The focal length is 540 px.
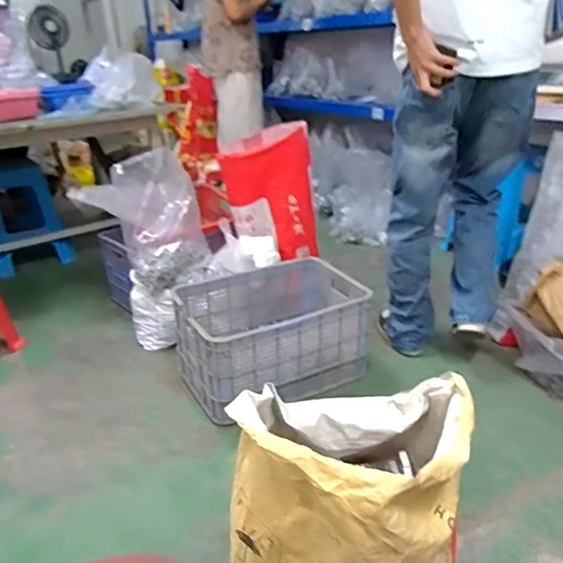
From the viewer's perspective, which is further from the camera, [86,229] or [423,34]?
[86,229]

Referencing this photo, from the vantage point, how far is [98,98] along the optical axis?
2.01m

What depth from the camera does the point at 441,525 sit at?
24.43 inches

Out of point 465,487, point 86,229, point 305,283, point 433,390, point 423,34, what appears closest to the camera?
point 433,390

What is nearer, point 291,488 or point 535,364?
point 291,488

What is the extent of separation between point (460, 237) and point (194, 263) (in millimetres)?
832

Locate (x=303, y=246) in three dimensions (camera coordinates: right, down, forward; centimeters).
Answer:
(7.2, -11.0, 185.7)

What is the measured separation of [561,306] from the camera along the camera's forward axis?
4.719 feet

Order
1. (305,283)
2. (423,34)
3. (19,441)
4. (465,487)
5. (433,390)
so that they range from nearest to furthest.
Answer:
(433,390) < (465,487) < (423,34) < (19,441) < (305,283)

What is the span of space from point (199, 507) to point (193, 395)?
32.5cm

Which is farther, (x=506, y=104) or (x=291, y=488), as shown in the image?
(x=506, y=104)

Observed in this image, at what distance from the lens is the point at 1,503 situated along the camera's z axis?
1.24 m

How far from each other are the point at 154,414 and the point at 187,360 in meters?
0.18

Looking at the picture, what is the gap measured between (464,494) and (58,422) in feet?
3.59

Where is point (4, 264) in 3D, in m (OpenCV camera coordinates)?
(-1.243, -0.068, 2.398)

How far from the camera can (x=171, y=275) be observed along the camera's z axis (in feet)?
5.68

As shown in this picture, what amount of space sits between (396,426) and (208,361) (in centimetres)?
65.5

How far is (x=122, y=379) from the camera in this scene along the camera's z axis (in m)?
1.64

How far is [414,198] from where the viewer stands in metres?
1.55

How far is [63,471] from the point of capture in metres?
1.30

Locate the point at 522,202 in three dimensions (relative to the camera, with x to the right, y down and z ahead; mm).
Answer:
(934, -297, 2166)

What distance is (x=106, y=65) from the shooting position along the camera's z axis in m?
2.33

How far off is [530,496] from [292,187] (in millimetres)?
1139
